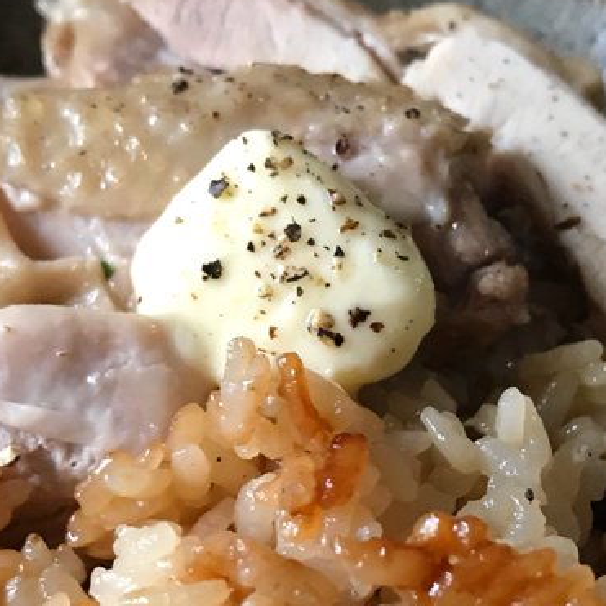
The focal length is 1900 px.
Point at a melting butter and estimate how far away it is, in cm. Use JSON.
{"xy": [285, 265], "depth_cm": 18.5}
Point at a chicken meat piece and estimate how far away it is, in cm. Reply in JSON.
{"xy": [172, 144], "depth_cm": 19.5}
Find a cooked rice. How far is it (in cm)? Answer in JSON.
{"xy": [289, 601], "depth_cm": 16.4}
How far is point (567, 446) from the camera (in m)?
0.189
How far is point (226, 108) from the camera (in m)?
0.197
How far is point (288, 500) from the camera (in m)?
0.169
